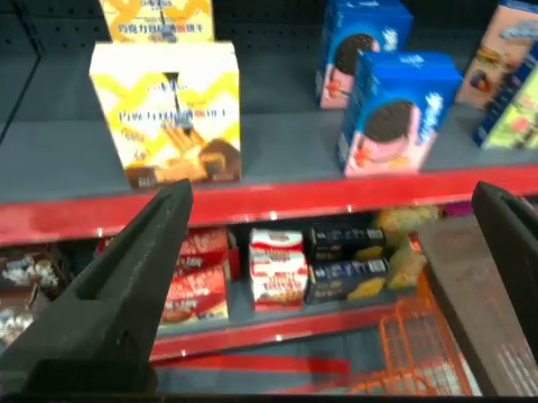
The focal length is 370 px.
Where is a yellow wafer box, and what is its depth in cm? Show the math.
Location: (165, 83)
Endpoints: (104, 116), (239, 113)
Size in pixels = √((239 − 104)² + (116 − 113)²) = 135 px
Physical size ≈ 11.0 cm
Depth = focal length × physical size ÷ size in pixels = 370 × 11.0 ÷ 135 = 30.1 cm
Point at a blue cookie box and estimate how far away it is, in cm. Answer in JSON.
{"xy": [379, 18], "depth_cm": 42.8}
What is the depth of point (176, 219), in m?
0.11
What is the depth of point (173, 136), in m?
0.34
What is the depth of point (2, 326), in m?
0.59
